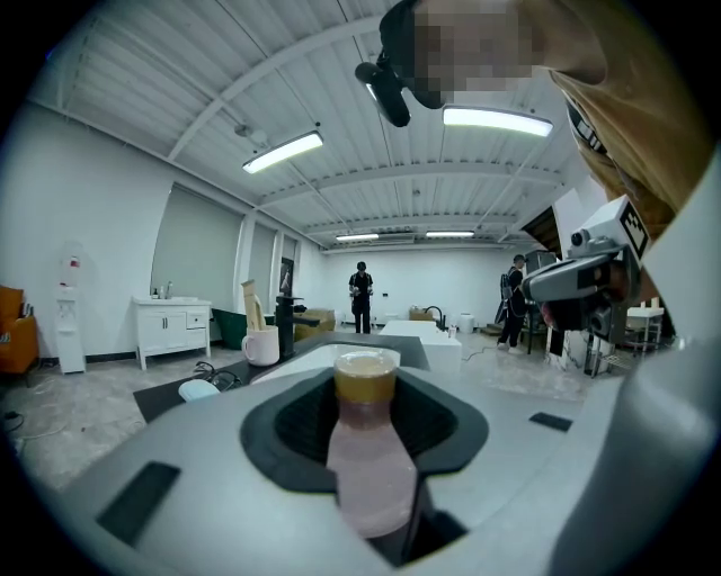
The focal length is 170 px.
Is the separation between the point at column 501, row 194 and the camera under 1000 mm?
No.
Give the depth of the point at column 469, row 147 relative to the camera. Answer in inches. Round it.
Roughly 61 in.
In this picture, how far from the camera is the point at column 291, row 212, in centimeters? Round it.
Roughly 342 cm.
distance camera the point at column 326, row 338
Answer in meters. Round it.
Roughly 0.73 m.
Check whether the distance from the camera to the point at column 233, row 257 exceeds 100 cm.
Yes.
